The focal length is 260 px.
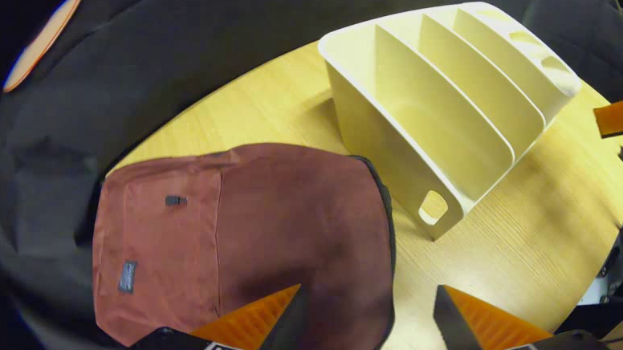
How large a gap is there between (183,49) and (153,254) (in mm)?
365

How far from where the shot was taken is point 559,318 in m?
0.187

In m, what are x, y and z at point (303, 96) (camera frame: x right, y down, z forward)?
(-0.019, -0.168, 0.469)

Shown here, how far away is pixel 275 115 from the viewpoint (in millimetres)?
457

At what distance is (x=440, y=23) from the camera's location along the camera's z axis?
268 millimetres

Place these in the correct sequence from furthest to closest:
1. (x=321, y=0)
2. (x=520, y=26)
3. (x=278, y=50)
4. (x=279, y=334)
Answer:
(x=278, y=50) > (x=321, y=0) > (x=520, y=26) > (x=279, y=334)

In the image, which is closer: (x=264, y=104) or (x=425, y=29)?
(x=425, y=29)

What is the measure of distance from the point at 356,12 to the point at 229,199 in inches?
22.70

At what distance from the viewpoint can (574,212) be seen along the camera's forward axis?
26.0 centimetres

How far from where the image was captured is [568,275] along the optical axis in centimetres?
21.7

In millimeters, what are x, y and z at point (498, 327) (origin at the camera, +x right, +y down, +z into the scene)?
(77, 76, 70)

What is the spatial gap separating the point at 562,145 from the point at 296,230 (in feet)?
1.702

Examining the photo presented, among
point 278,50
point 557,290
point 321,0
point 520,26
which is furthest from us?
point 278,50

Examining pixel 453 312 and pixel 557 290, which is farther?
pixel 557 290

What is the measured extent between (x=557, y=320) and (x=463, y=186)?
0.998 ft

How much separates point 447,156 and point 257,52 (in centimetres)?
44.5

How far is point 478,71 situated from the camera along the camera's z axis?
27.0 centimetres

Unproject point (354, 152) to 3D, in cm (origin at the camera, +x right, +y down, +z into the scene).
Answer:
(6.2, -3.8, 36.9)

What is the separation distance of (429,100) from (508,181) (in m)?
0.201

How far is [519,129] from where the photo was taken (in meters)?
0.259

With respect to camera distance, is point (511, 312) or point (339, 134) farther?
point (339, 134)

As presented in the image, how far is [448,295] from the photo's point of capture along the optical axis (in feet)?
0.362

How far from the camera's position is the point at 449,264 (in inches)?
10.81
